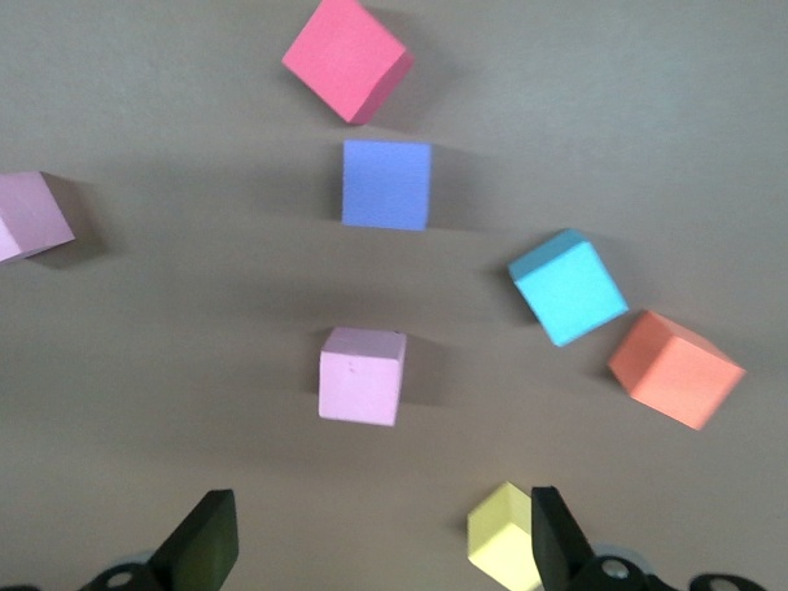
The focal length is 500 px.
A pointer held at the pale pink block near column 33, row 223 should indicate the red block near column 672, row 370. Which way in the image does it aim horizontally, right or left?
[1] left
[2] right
[2]
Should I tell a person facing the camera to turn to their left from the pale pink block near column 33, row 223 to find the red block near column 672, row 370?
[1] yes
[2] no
[1]
